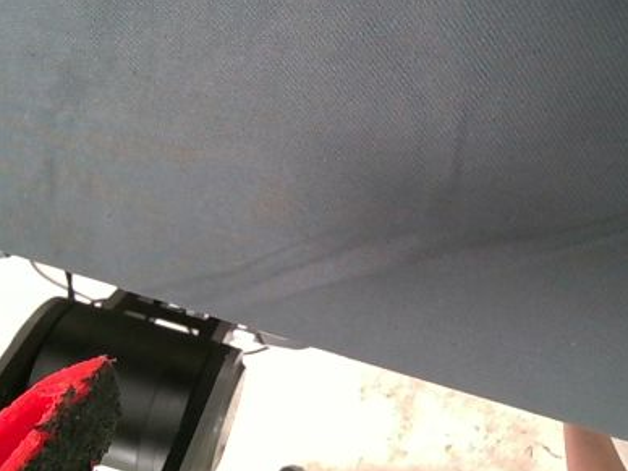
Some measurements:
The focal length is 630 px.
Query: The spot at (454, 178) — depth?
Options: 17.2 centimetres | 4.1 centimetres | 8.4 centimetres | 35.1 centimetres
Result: 17.2 centimetres
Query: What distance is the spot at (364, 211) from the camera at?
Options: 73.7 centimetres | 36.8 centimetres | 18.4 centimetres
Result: 18.4 centimetres
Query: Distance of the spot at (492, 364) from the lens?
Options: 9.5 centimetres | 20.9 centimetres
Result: 20.9 centimetres
